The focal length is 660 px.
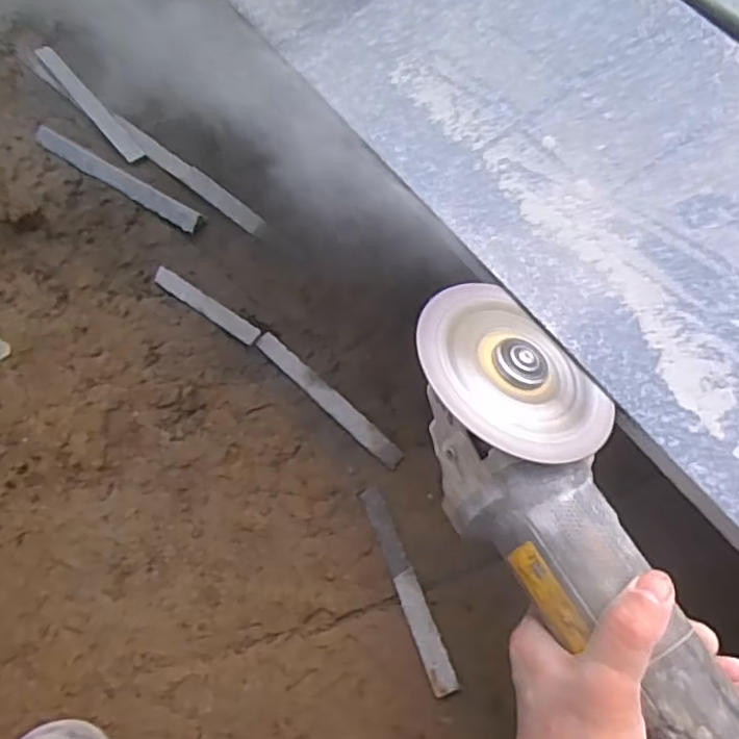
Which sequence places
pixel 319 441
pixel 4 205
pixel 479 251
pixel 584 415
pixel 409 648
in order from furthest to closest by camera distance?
pixel 4 205 > pixel 319 441 > pixel 409 648 > pixel 479 251 > pixel 584 415

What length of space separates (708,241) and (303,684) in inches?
16.56

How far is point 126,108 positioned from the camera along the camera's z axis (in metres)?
0.690

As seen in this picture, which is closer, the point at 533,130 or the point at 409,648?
the point at 533,130

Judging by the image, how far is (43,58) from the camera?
2.398 ft

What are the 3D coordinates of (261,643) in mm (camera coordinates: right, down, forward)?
(-86, 220, 530)

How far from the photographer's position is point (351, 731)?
1.616 ft

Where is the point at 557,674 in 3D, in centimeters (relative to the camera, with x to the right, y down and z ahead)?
(8.2, 13.4, 29.0)

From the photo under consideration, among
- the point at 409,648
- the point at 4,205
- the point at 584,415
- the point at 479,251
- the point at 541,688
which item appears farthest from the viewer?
the point at 4,205

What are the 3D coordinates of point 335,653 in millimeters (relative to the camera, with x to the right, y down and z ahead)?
(-27, 222, 518)

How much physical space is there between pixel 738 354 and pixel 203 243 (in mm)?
477

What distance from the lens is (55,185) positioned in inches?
26.42

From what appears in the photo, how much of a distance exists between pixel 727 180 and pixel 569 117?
0.312 ft

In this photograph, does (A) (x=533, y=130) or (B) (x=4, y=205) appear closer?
(A) (x=533, y=130)

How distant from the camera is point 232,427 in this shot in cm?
59.8

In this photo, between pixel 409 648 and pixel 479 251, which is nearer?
pixel 479 251

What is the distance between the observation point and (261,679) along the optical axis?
52.0 centimetres

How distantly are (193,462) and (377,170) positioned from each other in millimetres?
325

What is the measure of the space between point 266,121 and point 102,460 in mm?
348

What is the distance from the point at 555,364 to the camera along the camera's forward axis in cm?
33.9

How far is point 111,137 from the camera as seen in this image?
0.685 metres

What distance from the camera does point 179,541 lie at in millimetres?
569
